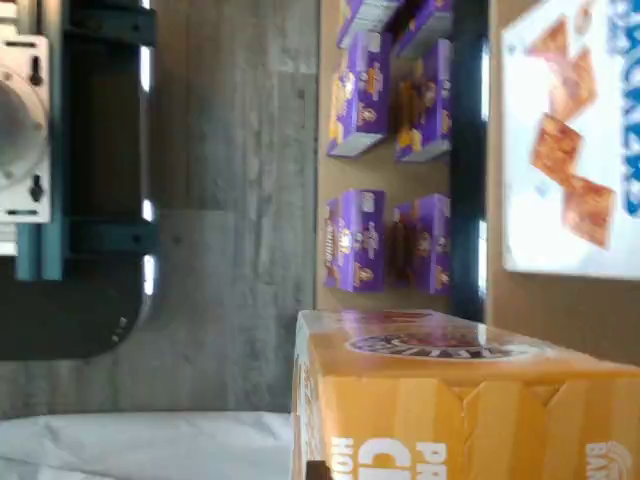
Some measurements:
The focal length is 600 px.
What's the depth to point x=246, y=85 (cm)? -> Around 106.6 cm
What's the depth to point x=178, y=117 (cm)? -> Around 104.3 cm
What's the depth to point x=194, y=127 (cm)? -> Around 104.8 cm
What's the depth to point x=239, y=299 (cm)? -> Around 105.5 cm
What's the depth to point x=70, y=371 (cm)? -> Around 100.1 cm
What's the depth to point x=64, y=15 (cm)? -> Around 63.4 cm
